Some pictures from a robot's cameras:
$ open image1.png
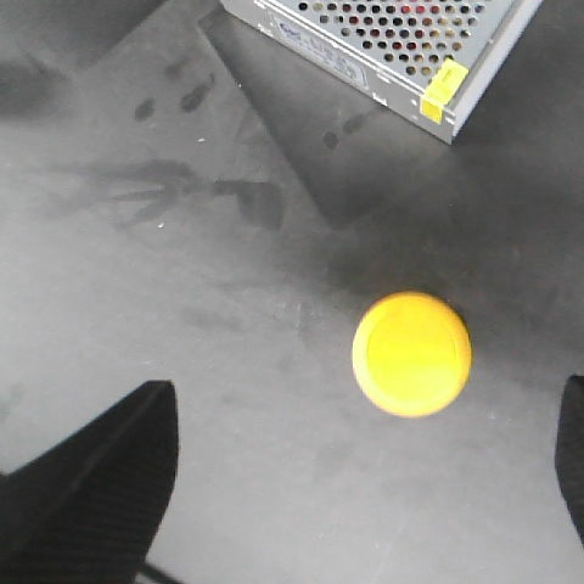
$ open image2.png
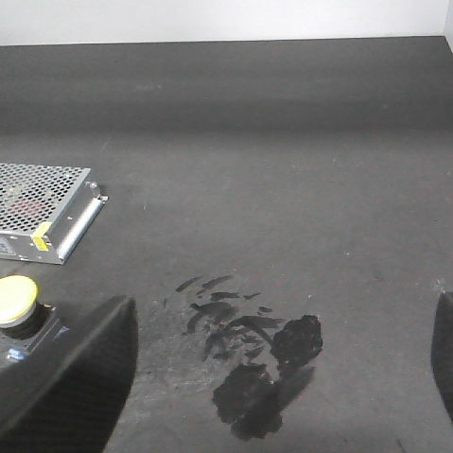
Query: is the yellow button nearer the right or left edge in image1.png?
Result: right
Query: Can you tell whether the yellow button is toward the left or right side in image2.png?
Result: left
